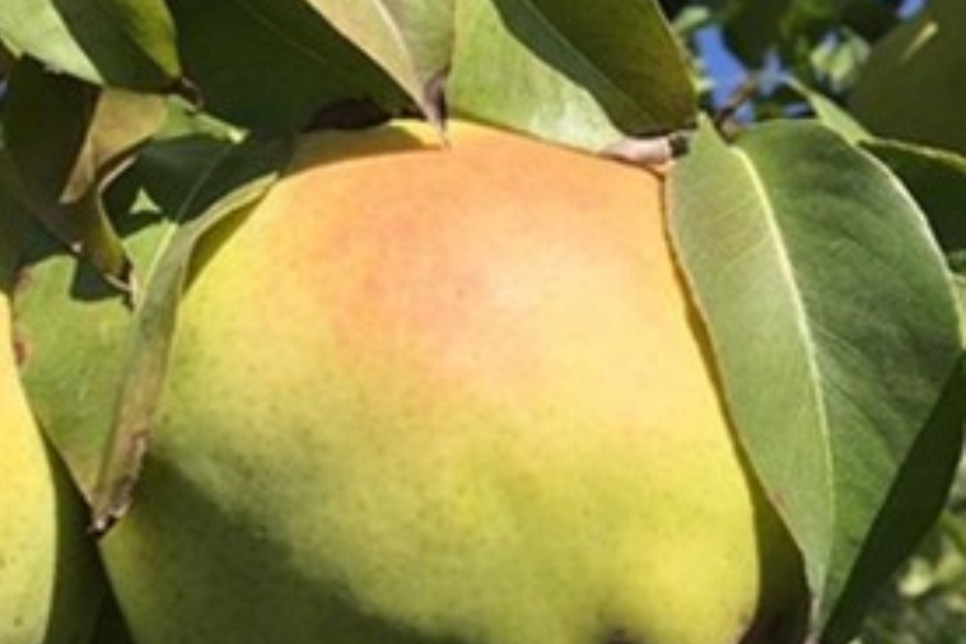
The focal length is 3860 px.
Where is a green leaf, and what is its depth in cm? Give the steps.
Position in the image: (166, 306)
Opposite edges: (92, 523), (243, 141)
Apparent size = sqrt((243 - 92)**2 + (523 - 141)**2) = 411 px
Actual size ~ 4.8 cm
Distance = focal length * actual size / apparent size = 3860 * 4.8 / 411 = 45.1 cm
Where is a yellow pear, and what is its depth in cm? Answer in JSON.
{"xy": [453, 484], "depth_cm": 44.1}
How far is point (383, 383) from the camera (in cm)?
44.7
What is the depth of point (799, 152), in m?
0.48
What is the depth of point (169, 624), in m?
0.46
